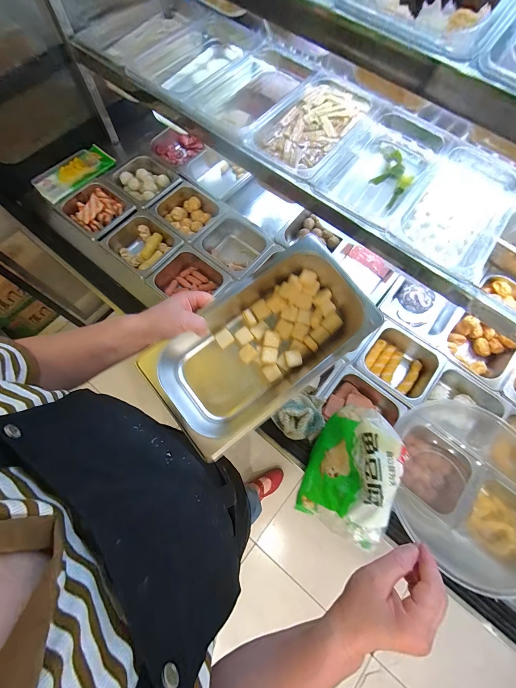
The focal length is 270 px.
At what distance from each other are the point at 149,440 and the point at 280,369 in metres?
0.213

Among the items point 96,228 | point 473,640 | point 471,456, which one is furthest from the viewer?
point 473,640

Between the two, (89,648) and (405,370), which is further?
(405,370)

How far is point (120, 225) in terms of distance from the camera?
77.8 cm

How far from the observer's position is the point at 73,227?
2.574 feet

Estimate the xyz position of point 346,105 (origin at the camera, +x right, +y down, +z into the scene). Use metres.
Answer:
(0.205, -0.552, 0.628)

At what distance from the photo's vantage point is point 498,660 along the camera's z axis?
46.34 inches

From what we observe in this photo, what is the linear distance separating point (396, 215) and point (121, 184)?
0.792m

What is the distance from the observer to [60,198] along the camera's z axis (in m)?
0.789

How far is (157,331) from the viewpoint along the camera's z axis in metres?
0.359

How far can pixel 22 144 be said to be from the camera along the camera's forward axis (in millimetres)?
1003

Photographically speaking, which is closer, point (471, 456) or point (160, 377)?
point (160, 377)

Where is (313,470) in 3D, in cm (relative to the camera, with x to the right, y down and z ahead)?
(11.2, 25.4, 54.5)

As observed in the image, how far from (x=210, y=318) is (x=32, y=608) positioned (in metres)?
0.326

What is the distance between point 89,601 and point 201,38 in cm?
111.5

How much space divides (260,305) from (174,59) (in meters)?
0.763

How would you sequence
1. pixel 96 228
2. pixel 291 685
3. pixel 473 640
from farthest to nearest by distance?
pixel 473 640 > pixel 96 228 > pixel 291 685

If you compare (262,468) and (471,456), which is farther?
(262,468)

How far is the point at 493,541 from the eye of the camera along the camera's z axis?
59.1cm

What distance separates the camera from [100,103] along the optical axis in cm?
90.4

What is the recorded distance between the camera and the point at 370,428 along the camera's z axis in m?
0.434

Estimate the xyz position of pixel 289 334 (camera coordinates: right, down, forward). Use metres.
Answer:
(0.051, -0.015, 0.435)

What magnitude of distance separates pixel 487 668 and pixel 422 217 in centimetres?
191.8
